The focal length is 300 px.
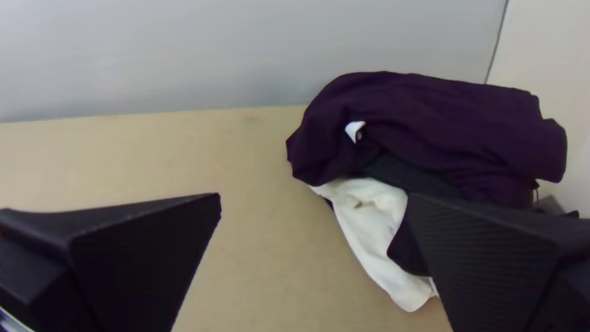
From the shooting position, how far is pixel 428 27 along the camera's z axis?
0.54m

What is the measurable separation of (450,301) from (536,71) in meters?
0.71

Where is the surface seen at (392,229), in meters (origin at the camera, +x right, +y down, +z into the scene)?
(0.096, 0.066, 0.289)

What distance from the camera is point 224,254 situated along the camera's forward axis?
0.35 meters

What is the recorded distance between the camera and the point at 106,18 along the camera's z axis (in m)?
0.45

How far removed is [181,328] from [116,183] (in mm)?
256

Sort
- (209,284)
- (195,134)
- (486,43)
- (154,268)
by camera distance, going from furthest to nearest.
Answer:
(486,43)
(195,134)
(209,284)
(154,268)

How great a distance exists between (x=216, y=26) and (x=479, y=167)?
0.48 m

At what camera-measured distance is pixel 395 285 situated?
27.8 cm

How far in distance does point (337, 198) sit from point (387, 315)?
154 mm

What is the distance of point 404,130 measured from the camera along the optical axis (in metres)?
0.25

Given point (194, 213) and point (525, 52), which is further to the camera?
point (525, 52)

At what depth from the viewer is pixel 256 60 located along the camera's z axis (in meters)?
0.56

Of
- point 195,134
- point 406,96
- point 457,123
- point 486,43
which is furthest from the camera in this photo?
point 486,43

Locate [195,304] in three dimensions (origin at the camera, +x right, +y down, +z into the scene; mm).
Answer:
(-112, 157, 299)

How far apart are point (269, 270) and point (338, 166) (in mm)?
145

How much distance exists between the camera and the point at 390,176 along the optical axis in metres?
0.28

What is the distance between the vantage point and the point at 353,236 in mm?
335

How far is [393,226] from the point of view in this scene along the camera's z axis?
0.28 metres

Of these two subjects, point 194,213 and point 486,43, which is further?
point 486,43

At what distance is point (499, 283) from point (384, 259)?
0.859ft

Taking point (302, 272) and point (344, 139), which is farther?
point (302, 272)

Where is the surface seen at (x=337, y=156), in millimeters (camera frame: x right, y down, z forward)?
(43, -9, 302)
